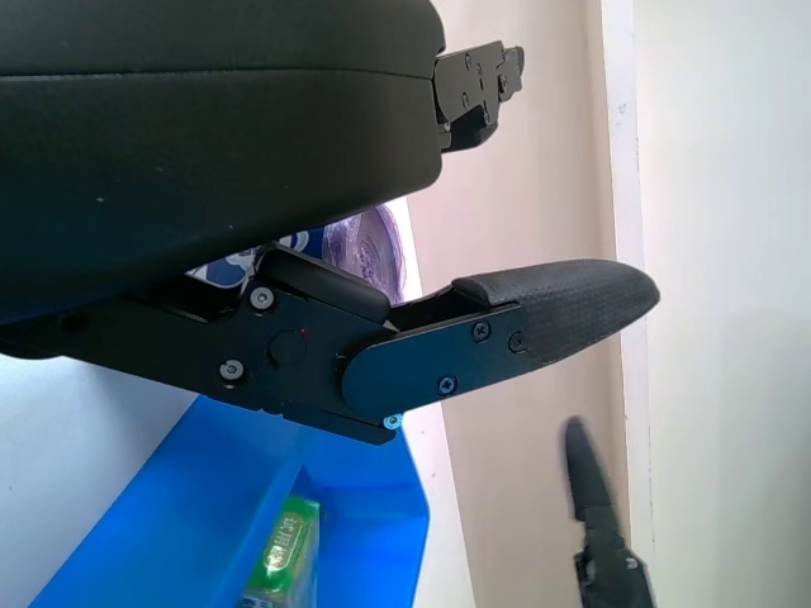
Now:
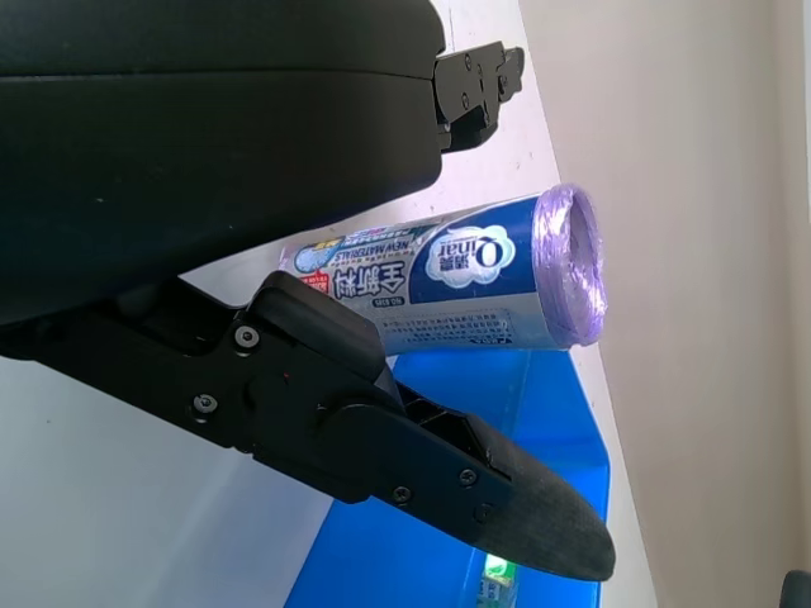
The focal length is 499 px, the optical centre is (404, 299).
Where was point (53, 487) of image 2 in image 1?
out of view
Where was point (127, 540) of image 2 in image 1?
out of view
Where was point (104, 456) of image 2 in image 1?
out of view
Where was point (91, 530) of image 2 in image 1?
out of view
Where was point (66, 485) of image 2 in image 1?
out of view
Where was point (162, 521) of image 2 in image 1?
out of view
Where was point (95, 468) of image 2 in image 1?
out of view
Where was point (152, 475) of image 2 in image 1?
out of view
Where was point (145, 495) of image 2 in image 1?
out of view
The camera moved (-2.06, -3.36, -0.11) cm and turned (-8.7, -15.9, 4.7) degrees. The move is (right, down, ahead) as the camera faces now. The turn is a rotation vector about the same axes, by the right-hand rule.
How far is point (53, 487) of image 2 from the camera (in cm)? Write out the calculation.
In image 1: out of view, so can't triangulate
Depth by eye ~ 13.4 cm
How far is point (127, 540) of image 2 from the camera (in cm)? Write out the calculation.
In image 1: out of view, so can't triangulate
Depth by eye ~ 14.9 cm
